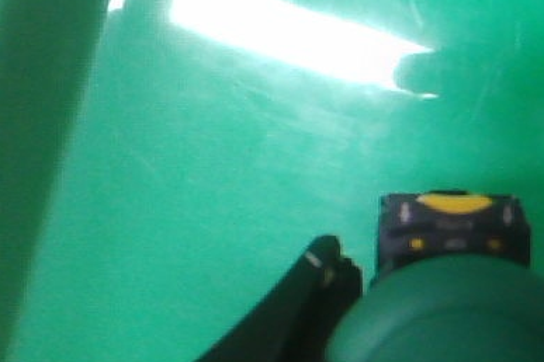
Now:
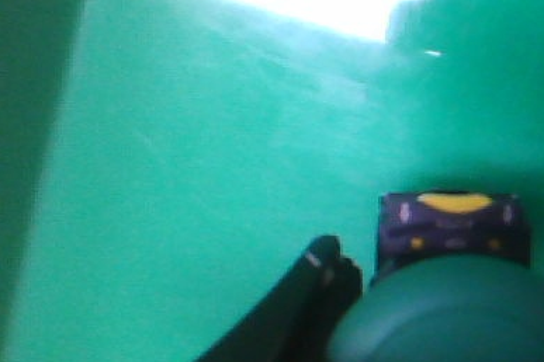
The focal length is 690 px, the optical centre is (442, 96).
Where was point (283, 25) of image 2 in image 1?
[268, 64]
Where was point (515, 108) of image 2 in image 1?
[467, 136]
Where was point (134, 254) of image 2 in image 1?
[130, 264]
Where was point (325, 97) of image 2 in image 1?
[303, 125]
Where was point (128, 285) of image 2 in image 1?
[124, 292]
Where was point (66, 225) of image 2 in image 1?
[71, 237]
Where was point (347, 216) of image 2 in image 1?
[321, 230]
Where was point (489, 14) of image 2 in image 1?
[445, 55]
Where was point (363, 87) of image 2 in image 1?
[336, 117]
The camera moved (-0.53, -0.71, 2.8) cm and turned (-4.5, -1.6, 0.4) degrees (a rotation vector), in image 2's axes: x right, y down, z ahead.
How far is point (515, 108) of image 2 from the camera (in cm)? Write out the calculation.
Same point in image 1: (467, 136)
Lens distortion: small
With the camera's turn undone = (467, 136) rotated by (4.5, 1.6, -0.4) degrees = (486, 82)
Disparity in x = 486 - 515 = -29 px
Pixels from centre = 486 - 442 = 44 px
Depth = (focal length × move right - pixels from centre × move ahead) / disparity = (690 × (-0.53) - 44 × 2.8) / (-29) = (-365.7 - 123.2) / (-29) = -488.9 / (-29) = 16.9 cm
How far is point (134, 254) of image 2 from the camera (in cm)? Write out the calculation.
Same point in image 1: (130, 264)
Lens distortion: small
With the camera's turn undone = (130, 264) rotated by (4.5, 1.6, -0.4) degrees = (159, 208)
Disparity in y = 208 - 254 = -46 px
Pixels from centre = 208 - 96 = 112 px
Depth = (focal length × move down - pixels from centre × move ahead) / disparity = (690 × (-0.71) - 112 × 2.8) / (-46) = (-489.9 - 313.6) / (-46) = -803.5 / (-46) = 17.5 cm
